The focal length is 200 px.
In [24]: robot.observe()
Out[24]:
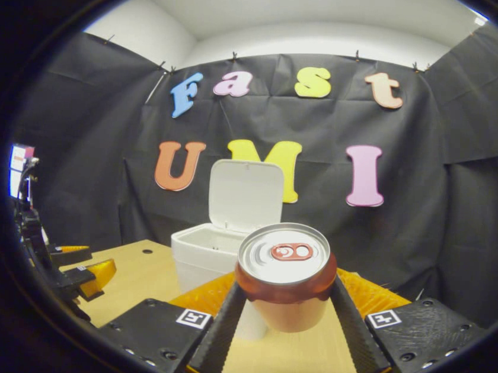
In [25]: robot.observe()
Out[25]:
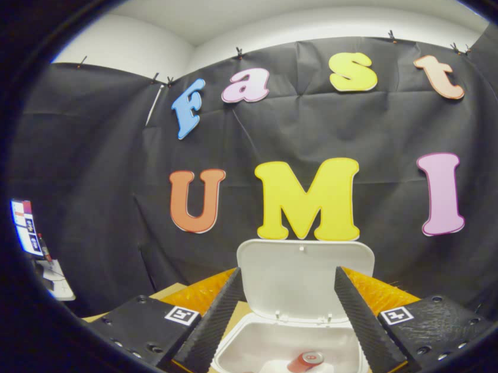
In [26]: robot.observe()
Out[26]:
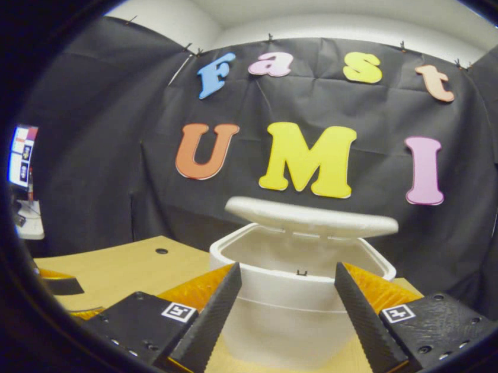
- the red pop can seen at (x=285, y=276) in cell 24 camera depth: 3.6 in
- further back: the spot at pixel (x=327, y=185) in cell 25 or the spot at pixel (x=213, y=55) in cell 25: The spot at pixel (x=213, y=55) in cell 25
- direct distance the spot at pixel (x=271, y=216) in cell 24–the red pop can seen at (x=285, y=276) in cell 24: 15.4 in
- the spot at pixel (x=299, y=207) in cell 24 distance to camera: 30.8 in
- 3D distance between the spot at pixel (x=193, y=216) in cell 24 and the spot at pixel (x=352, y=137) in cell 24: 34.2 in
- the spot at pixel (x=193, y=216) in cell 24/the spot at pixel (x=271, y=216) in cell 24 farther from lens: The spot at pixel (x=193, y=216) in cell 24
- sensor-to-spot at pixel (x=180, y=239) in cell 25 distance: 31.7 in
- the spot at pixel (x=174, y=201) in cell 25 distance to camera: 33.0 in
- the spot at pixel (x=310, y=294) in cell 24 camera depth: 3.4 in
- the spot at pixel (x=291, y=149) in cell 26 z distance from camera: 27.2 in
